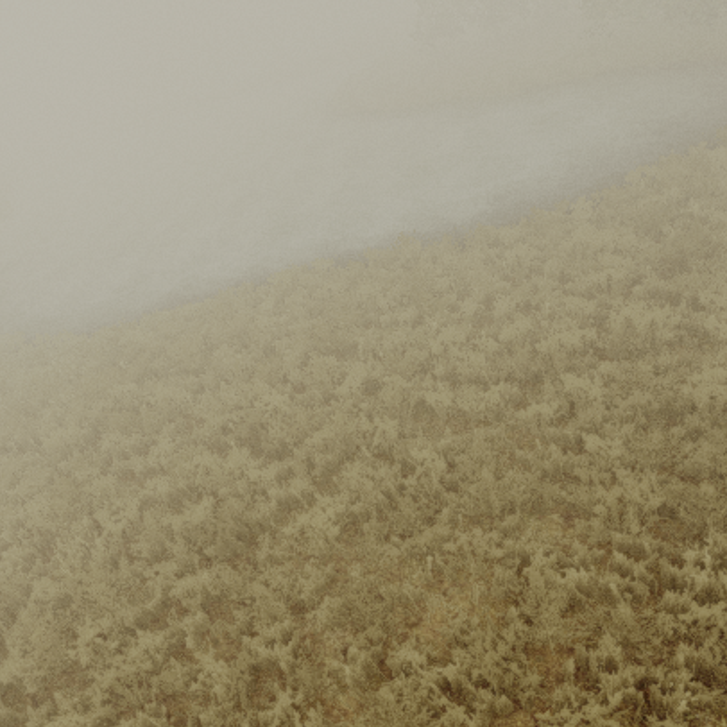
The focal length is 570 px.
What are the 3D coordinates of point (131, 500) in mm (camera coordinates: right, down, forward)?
(-3455, 2044, 8102)

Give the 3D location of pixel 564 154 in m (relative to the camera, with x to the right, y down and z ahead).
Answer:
(5.61, -5.82, 17.38)

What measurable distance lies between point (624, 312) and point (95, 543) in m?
8.00

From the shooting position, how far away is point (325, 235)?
16.9 m

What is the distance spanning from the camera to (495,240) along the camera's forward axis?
42.3 feet

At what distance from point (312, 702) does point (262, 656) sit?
0.67 m

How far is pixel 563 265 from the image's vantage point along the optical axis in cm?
1082

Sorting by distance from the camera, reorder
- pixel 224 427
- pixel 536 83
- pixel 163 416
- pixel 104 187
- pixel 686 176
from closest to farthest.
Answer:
pixel 224 427
pixel 163 416
pixel 686 176
pixel 536 83
pixel 104 187

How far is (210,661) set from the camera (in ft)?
17.3

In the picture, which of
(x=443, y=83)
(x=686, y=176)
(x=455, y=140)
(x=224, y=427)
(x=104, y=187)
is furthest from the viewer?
(x=104, y=187)

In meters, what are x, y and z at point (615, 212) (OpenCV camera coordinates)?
(5.02, -2.99, 12.38)

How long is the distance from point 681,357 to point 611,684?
522 centimetres

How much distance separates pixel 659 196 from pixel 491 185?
560 centimetres

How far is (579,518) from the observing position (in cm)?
642

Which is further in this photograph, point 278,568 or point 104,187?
point 104,187

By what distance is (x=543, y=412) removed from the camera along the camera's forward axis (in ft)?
24.2

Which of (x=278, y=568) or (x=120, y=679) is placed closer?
(x=120, y=679)

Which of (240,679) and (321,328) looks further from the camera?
(321,328)

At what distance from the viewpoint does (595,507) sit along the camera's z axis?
5.77 metres
